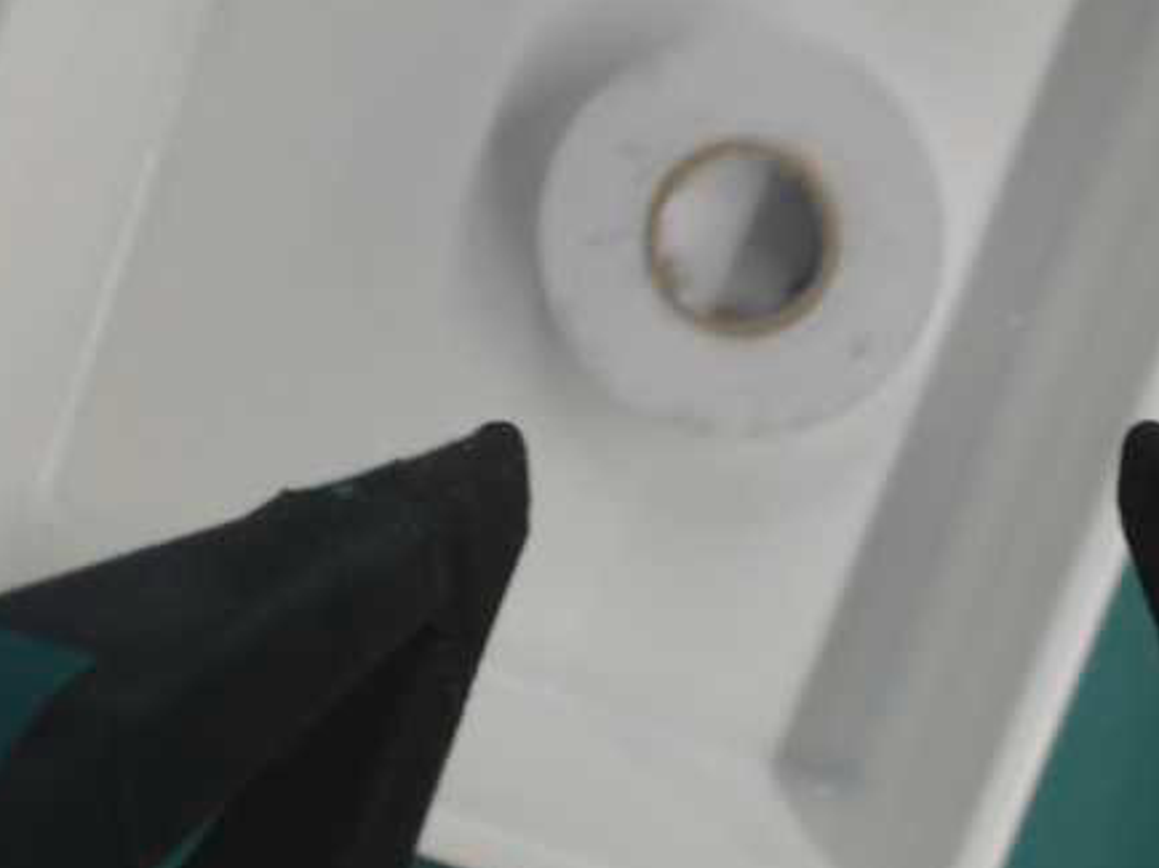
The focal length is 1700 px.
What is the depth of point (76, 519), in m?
0.335
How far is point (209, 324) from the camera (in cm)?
33.3
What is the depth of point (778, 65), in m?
0.311
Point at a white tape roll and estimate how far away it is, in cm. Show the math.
Pixel: (743, 209)
Endpoints: (538, 233), (941, 233)
Size in pixels = 941 - 538 = 403 px
Real size ~ 7.5 cm
Depth = focal length * real size / size in pixels = 1700 * 7.5 / 403 = 31.6 cm
